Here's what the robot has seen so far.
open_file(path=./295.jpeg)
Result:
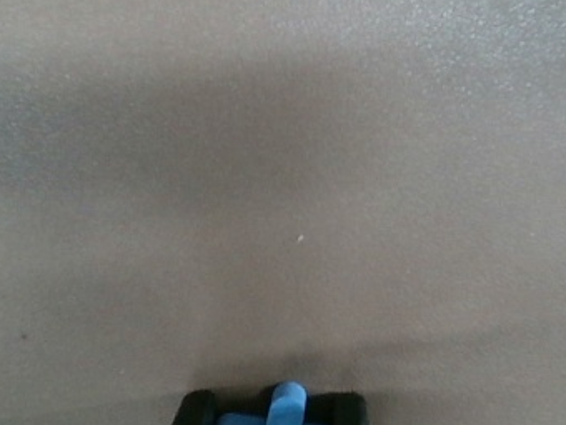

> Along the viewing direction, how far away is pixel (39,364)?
160 millimetres
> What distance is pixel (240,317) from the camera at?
155 millimetres
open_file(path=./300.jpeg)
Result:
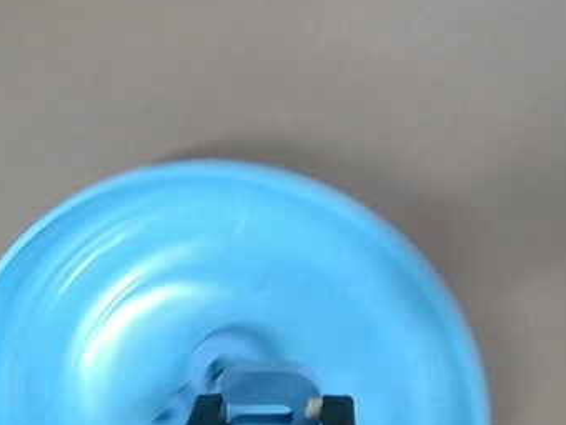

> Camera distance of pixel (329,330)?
247 millimetres
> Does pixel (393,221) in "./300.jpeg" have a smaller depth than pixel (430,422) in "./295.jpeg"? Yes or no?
no
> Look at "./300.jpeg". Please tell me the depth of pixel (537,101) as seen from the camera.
232 millimetres
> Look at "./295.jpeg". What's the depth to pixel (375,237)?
149 millimetres
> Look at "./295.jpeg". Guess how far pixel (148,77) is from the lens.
144 millimetres
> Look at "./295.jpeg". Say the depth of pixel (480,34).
138 millimetres
